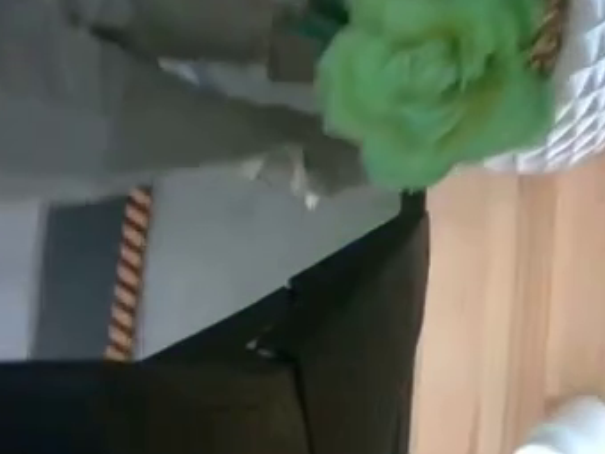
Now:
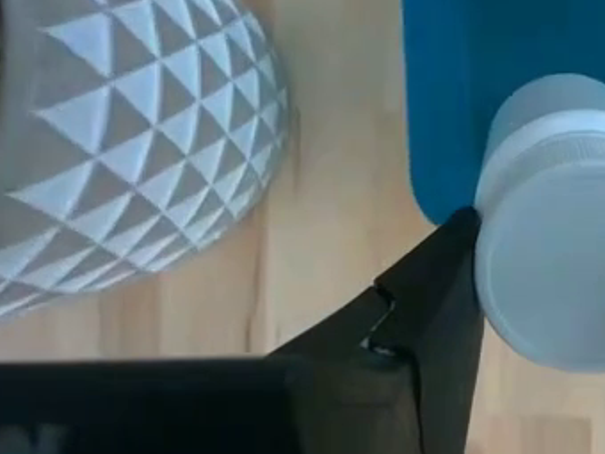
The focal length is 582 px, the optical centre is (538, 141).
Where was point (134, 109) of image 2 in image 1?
[604, 43]
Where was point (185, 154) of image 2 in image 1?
out of view
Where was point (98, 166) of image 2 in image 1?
[590, 72]
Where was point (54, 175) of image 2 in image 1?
[579, 72]
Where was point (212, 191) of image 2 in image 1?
out of view
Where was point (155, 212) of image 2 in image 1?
[596, 112]
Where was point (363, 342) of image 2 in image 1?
on the gripper
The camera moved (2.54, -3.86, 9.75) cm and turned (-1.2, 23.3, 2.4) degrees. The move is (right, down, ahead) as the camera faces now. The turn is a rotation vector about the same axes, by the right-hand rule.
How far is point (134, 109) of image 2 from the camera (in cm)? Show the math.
In image 1: (604, 43)
Lens distortion: small
Corrected for the turn = (604, 43) rotated by (1.2, -23.3, -2.4) degrees = (357, 28)
Disparity in x = 357 - 134 = 223 px
Pixels from centre = 357 - 538 = -181 px
Depth = (focal length · move right - pixels from centre · move ahead) / disparity = (582 · 2.54 - (-181) · 9.75) / 223 = (1478.28 - (-1764.75)) / 223 = 3243.03 / 223 = 14.5 cm
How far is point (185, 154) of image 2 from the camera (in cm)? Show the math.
In image 1: out of view, so can't triangulate
Depth by eye ≈ 16.5 cm
